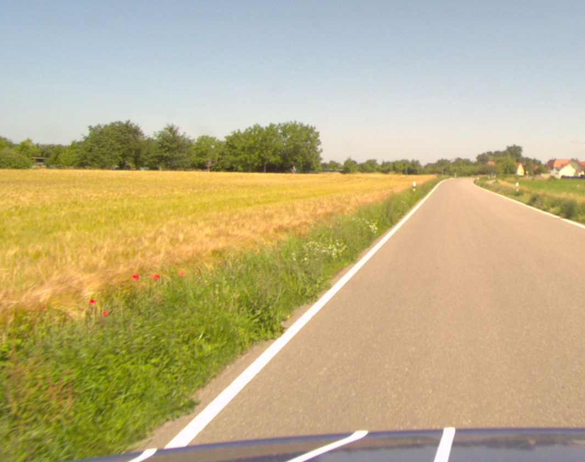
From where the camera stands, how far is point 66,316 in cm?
583

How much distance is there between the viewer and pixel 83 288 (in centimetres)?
718

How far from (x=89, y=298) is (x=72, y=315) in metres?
0.60

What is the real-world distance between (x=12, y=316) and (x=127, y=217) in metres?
12.3

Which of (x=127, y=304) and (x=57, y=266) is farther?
(x=57, y=266)

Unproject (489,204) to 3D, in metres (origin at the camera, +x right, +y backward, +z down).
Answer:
(10.05, -23.85, -1.18)

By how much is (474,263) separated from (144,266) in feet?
17.7

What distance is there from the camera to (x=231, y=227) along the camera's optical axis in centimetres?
1404

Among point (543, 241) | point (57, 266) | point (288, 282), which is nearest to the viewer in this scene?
point (288, 282)

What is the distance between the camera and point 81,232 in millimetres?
15263

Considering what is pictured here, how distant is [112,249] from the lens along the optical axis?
34.9ft

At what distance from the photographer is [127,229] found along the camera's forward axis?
50.7ft

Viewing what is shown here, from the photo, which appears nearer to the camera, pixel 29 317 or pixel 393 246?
pixel 29 317

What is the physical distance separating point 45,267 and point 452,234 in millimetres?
8972

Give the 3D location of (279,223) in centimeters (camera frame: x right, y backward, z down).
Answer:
(-12, -1404, -20)

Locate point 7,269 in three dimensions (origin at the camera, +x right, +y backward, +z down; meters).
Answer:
(-4.02, -9.47, 0.51)

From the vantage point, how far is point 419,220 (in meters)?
17.5

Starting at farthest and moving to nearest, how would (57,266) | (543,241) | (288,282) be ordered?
(543,241), (57,266), (288,282)

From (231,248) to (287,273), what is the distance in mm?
2407

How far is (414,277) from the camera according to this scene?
8.02 meters

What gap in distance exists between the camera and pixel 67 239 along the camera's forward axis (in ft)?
44.4

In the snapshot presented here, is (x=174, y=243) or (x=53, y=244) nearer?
(x=174, y=243)

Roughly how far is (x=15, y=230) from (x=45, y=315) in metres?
10.3
